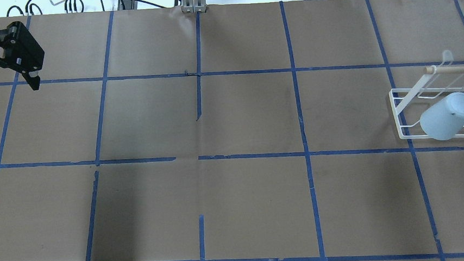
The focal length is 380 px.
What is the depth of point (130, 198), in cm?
85.4
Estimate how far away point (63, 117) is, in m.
0.951
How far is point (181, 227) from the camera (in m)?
0.816
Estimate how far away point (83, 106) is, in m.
0.961
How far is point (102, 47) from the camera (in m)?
1.039
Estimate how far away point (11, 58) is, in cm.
47.4
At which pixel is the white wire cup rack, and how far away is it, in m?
(458, 100), 0.729 m
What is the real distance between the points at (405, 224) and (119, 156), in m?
0.643
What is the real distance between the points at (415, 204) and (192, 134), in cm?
51.1
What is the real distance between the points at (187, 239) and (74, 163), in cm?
32.7
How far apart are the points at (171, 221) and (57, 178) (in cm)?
29.0
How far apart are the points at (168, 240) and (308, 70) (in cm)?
55.1
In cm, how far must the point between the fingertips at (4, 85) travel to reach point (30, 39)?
10.5
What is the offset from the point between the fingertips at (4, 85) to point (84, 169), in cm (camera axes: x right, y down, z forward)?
1.1, 12.4, 35.8
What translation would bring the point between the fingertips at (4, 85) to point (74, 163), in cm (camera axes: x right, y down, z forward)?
-1.4, 11.1, 36.2
